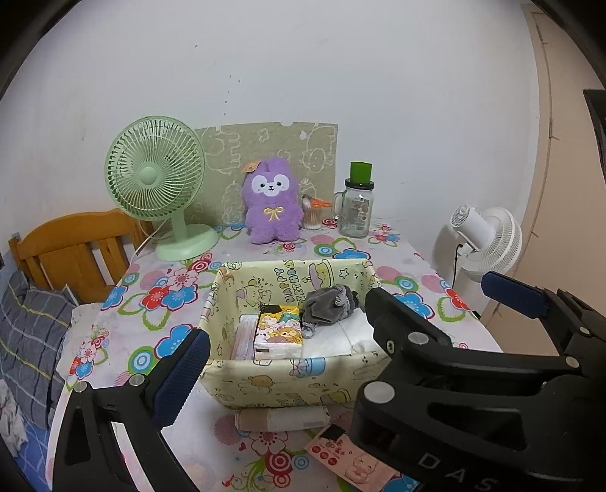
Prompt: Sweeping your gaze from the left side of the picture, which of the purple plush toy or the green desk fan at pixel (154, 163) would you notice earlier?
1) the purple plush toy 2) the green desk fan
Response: 2) the green desk fan

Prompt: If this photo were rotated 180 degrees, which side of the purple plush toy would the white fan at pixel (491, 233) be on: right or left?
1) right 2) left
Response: 2) left

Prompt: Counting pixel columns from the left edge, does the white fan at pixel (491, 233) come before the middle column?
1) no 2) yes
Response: 1) no

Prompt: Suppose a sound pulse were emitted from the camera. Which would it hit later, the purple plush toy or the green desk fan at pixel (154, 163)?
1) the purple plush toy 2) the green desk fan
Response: 1) the purple plush toy

